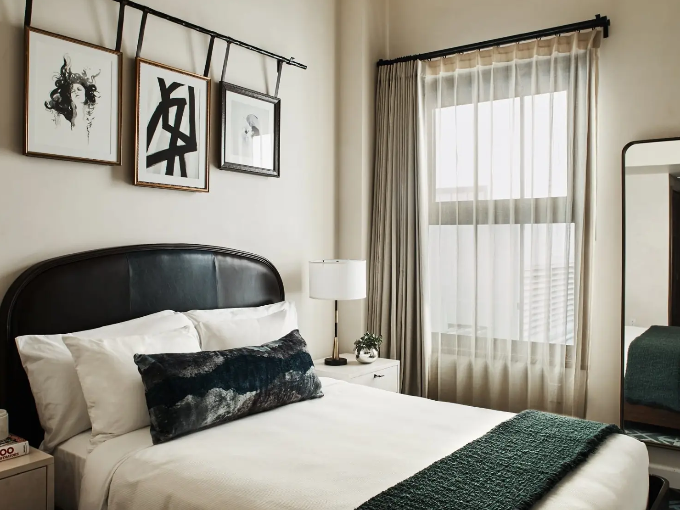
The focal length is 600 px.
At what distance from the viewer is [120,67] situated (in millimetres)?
2666

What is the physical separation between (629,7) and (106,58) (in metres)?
2.75

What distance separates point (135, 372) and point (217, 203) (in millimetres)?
1199

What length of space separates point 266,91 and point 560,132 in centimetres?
172

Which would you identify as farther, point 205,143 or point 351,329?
point 351,329

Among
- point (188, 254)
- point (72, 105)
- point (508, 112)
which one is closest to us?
point (72, 105)

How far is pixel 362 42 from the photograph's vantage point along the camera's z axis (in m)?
3.97

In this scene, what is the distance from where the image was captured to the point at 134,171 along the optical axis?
274 centimetres

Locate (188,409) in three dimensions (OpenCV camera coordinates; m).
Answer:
(-0.54, 0.55, 2.14)

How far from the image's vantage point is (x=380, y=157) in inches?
159

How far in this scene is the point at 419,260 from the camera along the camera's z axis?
3.90 metres

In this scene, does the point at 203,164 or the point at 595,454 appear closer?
the point at 595,454

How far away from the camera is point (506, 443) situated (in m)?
2.08

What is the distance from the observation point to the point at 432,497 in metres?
1.64

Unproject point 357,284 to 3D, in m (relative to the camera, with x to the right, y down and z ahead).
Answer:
(0.11, 0.18, 3.55)

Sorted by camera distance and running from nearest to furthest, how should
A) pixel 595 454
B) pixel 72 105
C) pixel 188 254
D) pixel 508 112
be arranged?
pixel 595 454
pixel 72 105
pixel 188 254
pixel 508 112

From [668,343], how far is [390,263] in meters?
1.70

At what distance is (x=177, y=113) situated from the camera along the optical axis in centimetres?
293

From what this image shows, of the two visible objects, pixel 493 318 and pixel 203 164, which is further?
pixel 493 318

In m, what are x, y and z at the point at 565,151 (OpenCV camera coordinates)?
(1.30, -0.60, 3.40)

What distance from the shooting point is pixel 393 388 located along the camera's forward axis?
367 centimetres

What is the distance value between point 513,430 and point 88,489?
1.52 metres

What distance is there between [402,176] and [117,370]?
7.73 feet
